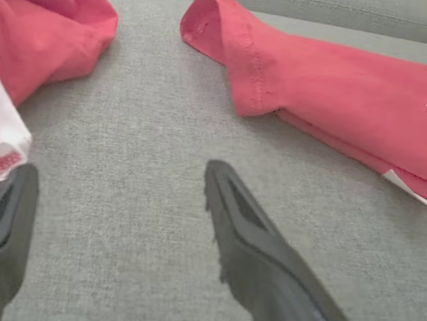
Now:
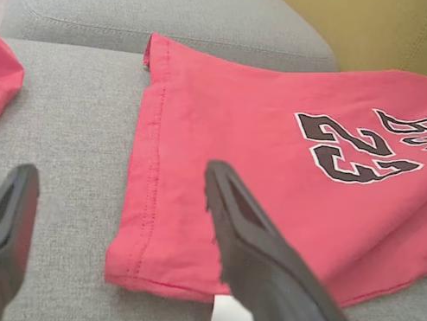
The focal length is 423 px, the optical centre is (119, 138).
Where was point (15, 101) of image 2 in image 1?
[107, 54]
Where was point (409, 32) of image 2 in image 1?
out of view
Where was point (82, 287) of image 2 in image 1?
[212, 297]
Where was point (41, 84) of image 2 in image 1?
[134, 35]
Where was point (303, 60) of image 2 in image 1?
[411, 26]
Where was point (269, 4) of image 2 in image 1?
out of view
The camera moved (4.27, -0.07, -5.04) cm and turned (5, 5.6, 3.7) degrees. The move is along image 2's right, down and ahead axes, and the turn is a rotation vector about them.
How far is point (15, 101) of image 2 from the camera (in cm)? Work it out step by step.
Match in image 1: (107, 54)
Lens distortion: small
Corrected for the turn = (107, 54) rotated by (-5, -5.6, -3.7) degrees = (62, 94)
Parallax in x = 62 - 15 = 47 px
Pixels from centre = 62 - 119 = -57 px
Depth = (focal length * move right - pixels from centre * move ahead) / parallax = (423 * 4.27 - (-57) * (-5.04)) / 47 = (1806.21 - 287.28) / 47 = 1518.93 / 47 = 32.3 cm
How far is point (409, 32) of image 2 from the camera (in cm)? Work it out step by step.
Match in image 1: out of view, so can't triangulate
Depth by eye ≈ 64.4 cm
